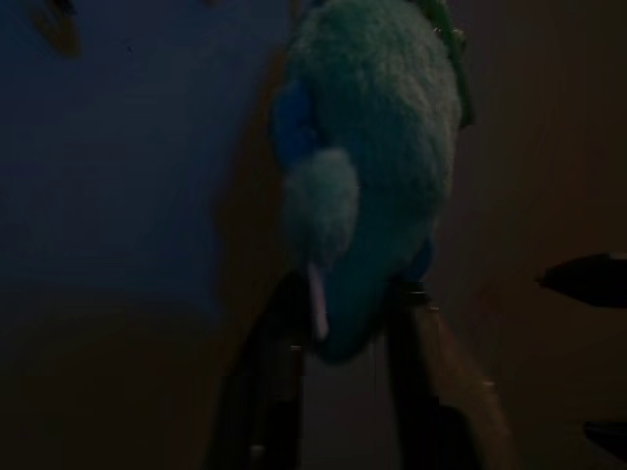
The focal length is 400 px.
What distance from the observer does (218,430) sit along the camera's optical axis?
0.243 feet

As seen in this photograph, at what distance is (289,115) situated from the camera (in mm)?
89

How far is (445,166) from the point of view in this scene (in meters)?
0.094

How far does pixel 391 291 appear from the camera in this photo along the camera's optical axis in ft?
0.306

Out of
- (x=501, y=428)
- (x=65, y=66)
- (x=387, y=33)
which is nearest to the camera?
(x=501, y=428)

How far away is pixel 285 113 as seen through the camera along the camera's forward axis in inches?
3.53

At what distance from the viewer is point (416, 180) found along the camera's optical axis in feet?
0.295

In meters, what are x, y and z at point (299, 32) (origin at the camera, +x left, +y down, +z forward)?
(0.004, -0.049, 0.098)

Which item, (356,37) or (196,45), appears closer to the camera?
(356,37)

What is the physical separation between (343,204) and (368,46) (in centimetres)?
4.4

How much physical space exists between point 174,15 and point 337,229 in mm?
114

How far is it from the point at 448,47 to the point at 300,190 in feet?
0.196

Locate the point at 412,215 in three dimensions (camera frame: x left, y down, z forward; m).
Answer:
(-0.022, -0.004, 0.090)

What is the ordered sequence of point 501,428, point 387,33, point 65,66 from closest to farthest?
point 501,428 < point 387,33 < point 65,66

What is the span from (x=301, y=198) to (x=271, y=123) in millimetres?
22

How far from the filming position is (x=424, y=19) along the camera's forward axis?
3.83 inches

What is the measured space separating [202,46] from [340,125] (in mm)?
93

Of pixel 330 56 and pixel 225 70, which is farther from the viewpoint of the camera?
pixel 225 70

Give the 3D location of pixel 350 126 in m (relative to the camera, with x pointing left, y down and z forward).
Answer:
(-0.007, -0.023, 0.086)

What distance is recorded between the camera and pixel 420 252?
0.101 metres

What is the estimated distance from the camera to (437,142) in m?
0.094

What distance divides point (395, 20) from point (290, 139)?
4.0cm

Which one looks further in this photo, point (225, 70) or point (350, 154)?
point (225, 70)
